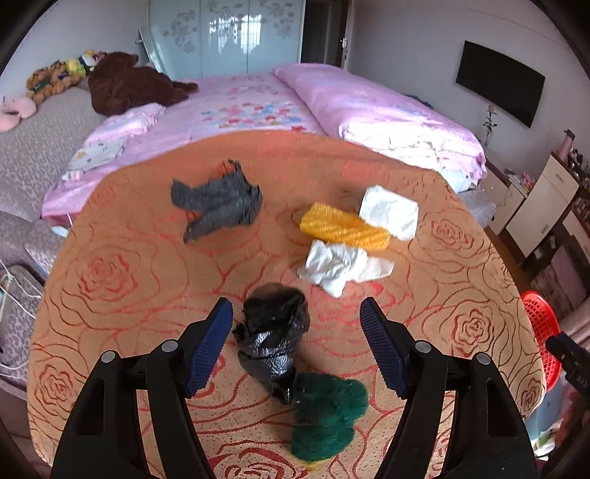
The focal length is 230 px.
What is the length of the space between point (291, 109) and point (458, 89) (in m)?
1.953

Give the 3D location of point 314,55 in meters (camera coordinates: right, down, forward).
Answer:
(0.314, -3.036, 2.675)

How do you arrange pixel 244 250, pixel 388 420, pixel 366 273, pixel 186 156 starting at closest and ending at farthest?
pixel 388 420
pixel 366 273
pixel 244 250
pixel 186 156

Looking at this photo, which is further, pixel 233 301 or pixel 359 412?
pixel 233 301

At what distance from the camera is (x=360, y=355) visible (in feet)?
0.494

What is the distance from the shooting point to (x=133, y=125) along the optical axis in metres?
0.691

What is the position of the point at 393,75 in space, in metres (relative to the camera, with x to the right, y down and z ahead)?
(1.331, -2.301, 2.229)

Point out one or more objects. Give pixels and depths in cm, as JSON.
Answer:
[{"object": "grey rag", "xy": [218, 205], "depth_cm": 16.9}, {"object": "flat white tissue", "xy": [390, 212], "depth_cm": 21.1}, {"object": "green scrap", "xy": [326, 416], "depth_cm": 9.6}, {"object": "crumpled black plastic bag", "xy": [273, 338], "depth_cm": 10.8}, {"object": "orange rose-patterned cloth", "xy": [140, 279], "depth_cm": 16.9}]

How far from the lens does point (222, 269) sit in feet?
0.615

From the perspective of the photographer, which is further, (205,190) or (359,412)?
(205,190)

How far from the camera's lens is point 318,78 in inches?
37.34

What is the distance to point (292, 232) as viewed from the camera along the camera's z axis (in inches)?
8.73

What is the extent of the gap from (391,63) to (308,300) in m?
3.465

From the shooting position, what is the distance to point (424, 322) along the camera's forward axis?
0.170m

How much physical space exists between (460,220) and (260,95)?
118.4cm

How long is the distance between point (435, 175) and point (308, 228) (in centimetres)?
31.3

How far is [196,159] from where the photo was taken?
30.4 cm

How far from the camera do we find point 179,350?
2.68 inches
